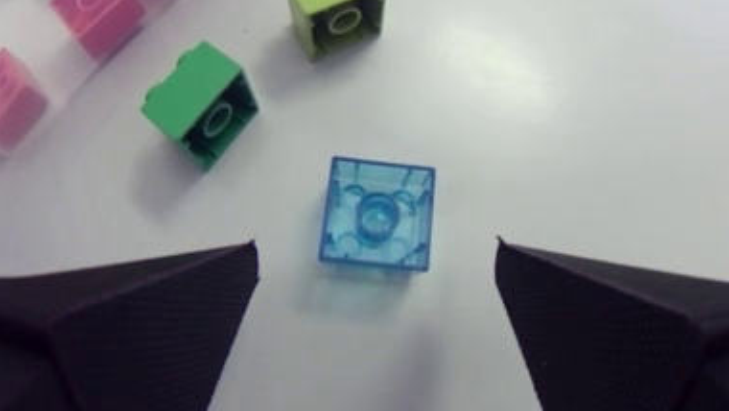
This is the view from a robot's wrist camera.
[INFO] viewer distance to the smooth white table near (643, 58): 0.170 m
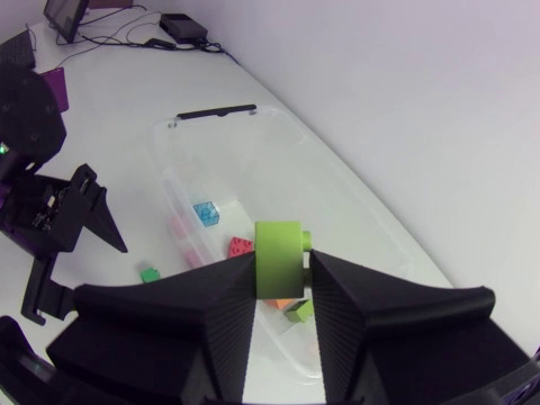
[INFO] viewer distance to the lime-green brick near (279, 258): 0.098 m
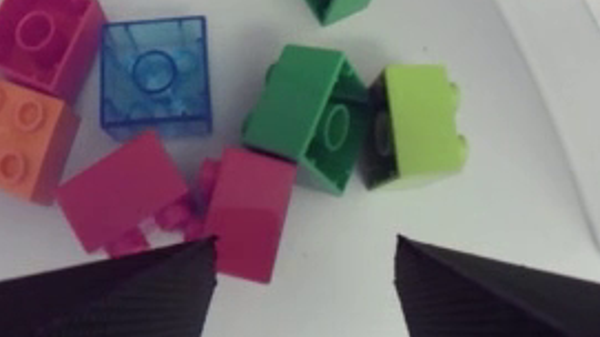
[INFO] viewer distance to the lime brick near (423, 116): 0.135 m
